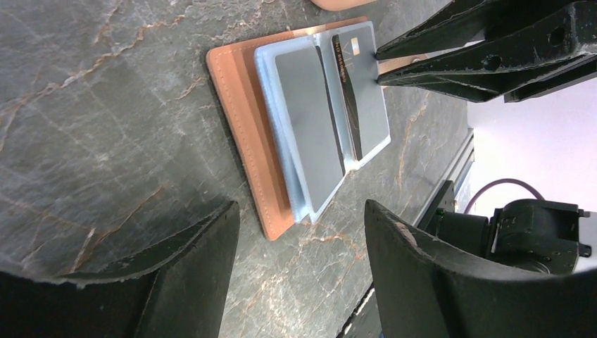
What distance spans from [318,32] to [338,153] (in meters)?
0.079

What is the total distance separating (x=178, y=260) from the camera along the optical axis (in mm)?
81

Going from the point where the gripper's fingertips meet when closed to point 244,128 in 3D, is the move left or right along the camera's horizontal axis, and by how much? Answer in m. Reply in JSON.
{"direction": "left", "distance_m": 0.027}

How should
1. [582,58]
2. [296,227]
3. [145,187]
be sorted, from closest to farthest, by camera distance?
1. [145,187]
2. [582,58]
3. [296,227]

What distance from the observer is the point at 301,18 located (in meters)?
0.185

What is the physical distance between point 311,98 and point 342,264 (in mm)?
137

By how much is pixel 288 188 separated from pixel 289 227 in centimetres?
3.6

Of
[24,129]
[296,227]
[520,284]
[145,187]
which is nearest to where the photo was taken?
[520,284]

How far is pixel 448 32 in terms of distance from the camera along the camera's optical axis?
0.195m

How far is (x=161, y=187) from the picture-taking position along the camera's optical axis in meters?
0.124

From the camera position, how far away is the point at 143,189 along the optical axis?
0.387 ft

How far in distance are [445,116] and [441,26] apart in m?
0.285

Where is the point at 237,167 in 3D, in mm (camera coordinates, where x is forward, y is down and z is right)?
(153, -1, -33)

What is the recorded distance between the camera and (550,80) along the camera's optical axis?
0.178 m

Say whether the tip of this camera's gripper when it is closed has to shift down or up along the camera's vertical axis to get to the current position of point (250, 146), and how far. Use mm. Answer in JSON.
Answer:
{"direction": "up", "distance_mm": 31}

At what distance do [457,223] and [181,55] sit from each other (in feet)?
1.207

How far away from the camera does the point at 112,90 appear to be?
0.108 meters

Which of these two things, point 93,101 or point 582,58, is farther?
point 582,58

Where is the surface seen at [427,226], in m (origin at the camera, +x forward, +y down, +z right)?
(0.382, 0.071, 0.156)

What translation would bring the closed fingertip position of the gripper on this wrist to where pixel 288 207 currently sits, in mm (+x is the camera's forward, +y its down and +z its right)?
(29, 3, -6)

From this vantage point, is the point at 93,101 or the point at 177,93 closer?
the point at 93,101

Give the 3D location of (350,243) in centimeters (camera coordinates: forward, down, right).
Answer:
(24.7, 5.9, 3.8)

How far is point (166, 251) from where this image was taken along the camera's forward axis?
87mm

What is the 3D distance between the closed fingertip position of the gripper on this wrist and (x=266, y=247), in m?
0.040

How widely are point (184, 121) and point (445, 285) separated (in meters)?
0.114

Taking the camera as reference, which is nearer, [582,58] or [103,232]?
[103,232]

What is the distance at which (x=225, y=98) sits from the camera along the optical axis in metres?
0.143
